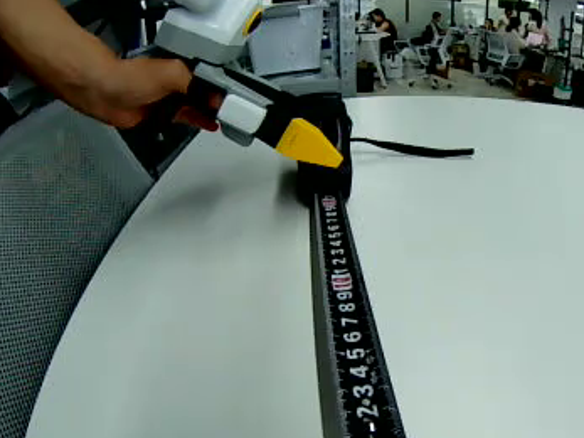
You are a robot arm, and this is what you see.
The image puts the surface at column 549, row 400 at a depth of 117 mm.
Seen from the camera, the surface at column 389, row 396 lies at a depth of 117 mm.
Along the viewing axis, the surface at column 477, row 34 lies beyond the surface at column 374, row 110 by 3920 mm.
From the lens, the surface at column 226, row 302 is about 218 mm away.
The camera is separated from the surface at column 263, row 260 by 248 mm.
